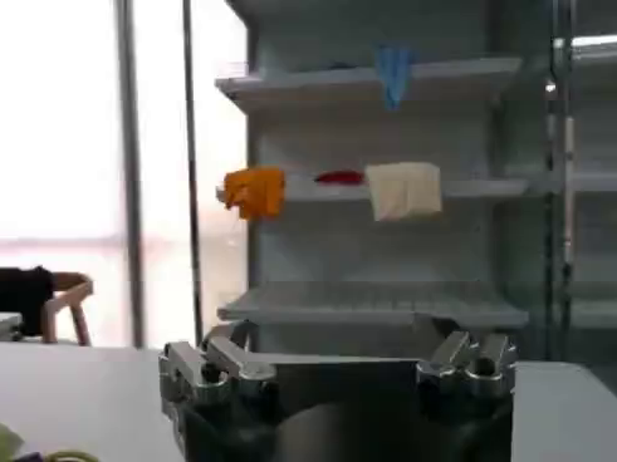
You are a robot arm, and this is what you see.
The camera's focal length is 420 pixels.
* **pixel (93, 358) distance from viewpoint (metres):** 0.72
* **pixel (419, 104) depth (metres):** 1.50
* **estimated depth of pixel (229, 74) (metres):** 1.84
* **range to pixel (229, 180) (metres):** 1.28
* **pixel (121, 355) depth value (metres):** 0.72
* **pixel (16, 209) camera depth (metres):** 2.22
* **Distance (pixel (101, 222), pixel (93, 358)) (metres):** 1.57
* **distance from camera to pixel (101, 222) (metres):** 2.11
